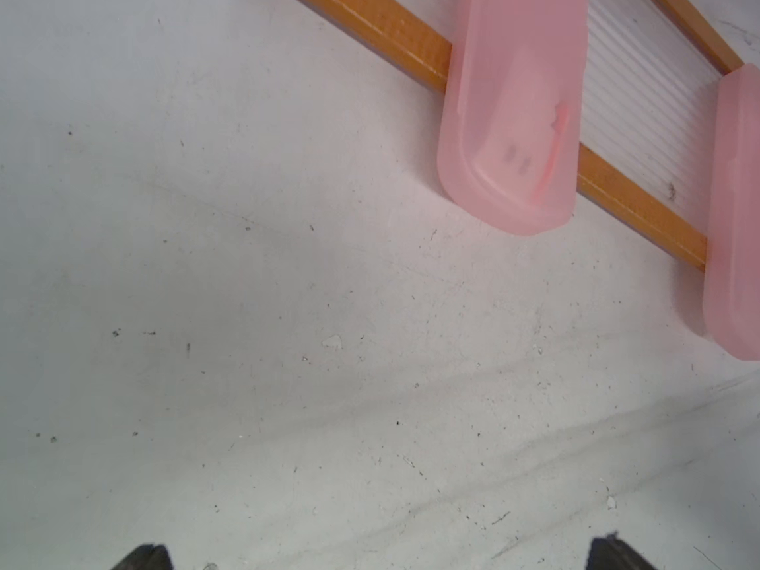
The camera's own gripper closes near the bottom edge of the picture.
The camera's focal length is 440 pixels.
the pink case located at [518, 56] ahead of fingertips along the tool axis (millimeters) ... 174
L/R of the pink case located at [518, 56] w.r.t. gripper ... right
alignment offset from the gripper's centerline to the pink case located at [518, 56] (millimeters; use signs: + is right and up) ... [73, 92]
